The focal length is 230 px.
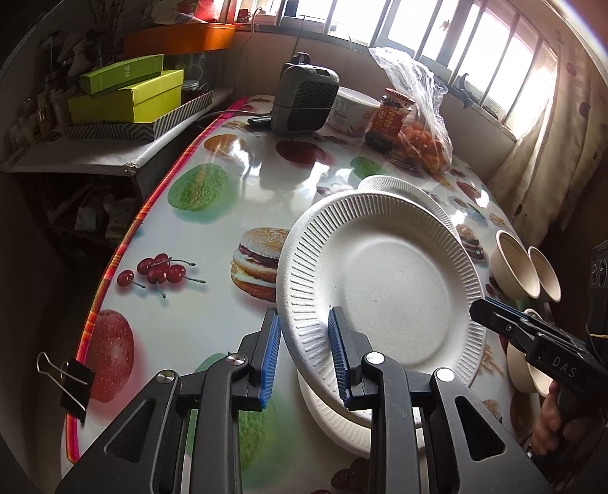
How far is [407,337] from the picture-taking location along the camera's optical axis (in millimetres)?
138

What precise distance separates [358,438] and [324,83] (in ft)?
1.445

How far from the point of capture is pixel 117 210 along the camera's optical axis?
1.476 feet

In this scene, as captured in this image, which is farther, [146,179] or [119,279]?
[146,179]

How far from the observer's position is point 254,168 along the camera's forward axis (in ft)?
0.963

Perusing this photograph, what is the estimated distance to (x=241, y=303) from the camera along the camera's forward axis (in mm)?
183

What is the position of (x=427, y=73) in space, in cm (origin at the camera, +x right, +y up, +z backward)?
(29.4, 42.9, -36.5)

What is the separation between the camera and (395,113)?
0.366 m

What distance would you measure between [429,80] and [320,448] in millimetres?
674

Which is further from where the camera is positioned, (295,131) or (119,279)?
(295,131)

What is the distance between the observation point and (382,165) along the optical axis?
39.2 cm

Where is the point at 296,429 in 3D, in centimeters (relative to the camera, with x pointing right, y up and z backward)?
(-0.4, -12.2, -13.2)

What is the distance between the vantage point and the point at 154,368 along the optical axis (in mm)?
133

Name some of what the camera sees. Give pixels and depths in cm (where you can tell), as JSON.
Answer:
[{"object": "held paper plate", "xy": [384, 281], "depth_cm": 15.3}, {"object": "binder clip", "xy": [72, 384]}, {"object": "tablecloth", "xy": [228, 182], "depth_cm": 26.5}]

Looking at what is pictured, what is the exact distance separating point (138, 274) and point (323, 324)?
0.543 ft

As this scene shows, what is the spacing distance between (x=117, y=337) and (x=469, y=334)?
0.281 m

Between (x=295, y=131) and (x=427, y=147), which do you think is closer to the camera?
(x=295, y=131)

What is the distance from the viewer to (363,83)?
0.534 m
